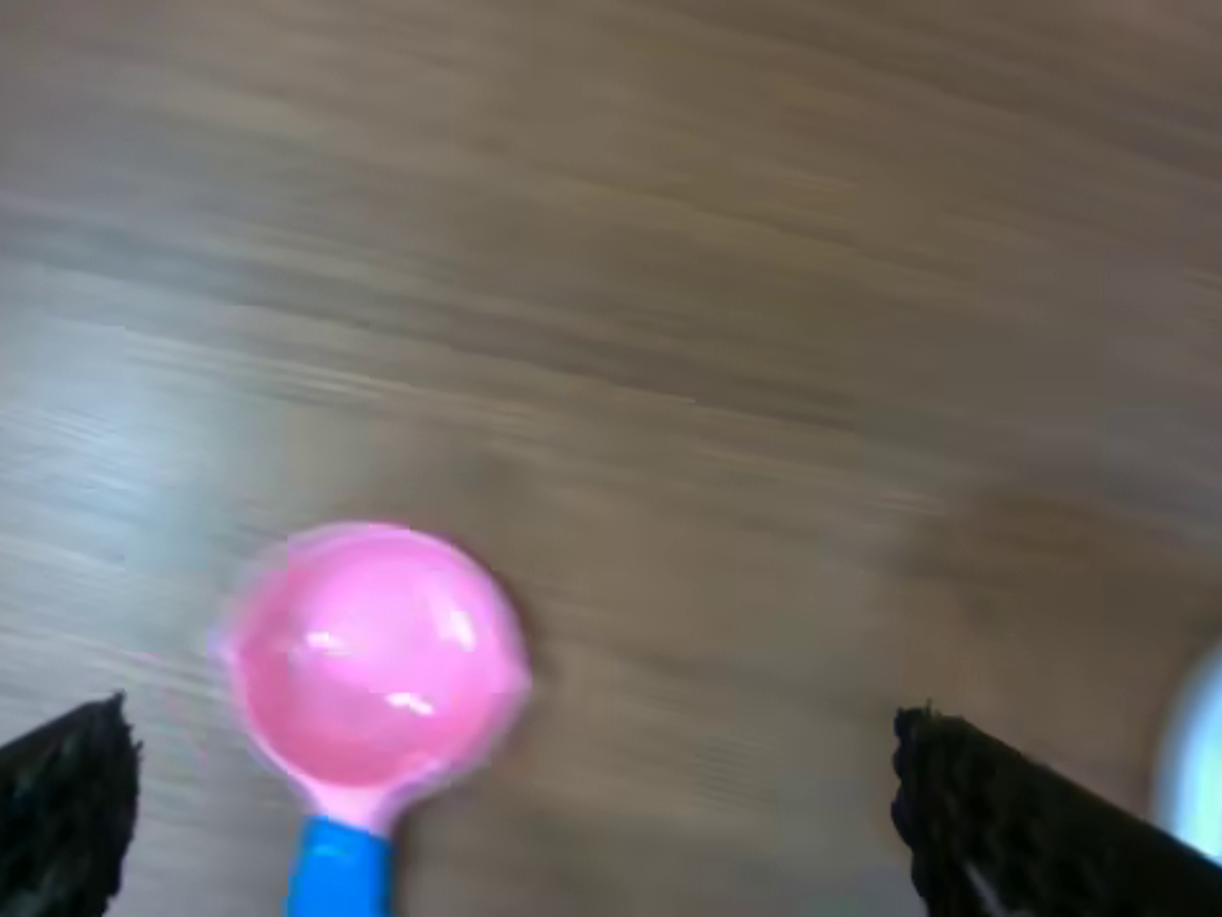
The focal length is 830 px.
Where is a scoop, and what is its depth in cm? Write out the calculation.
Position in the image: (375, 650)
Endpoints: (258, 744), (530, 679)
Apparent span = √((530 - 258)² + (744 - 679)²) = 280 px
Real span ≈ 8.3 cm
Distance from the camera = focal length · real span / apparent span = 830 · 8.3 / 280 = 24.6 cm
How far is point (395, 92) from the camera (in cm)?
27.8
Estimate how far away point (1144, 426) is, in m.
0.304
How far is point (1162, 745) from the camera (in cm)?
28.9
